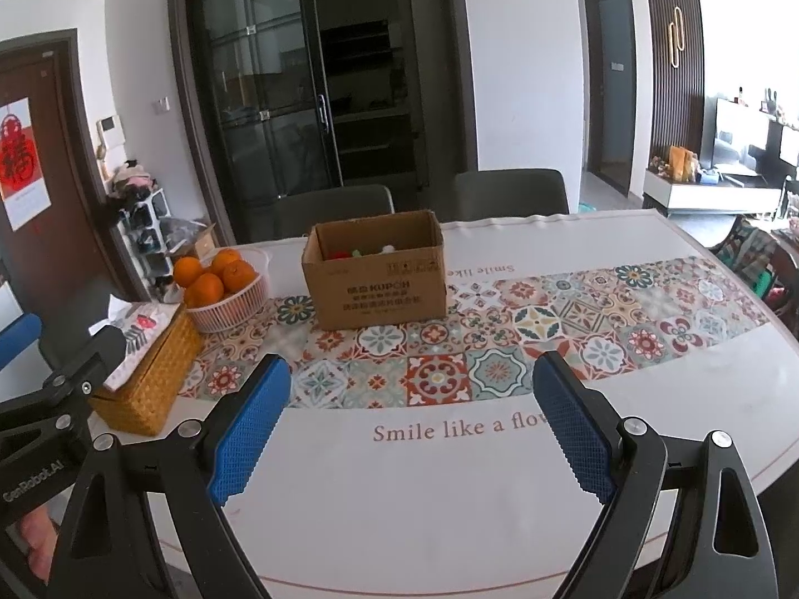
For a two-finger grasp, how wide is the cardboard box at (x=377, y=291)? 23.1 cm
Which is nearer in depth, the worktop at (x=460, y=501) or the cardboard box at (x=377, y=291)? the worktop
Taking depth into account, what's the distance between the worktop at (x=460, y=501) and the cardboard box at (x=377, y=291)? 35.8 cm
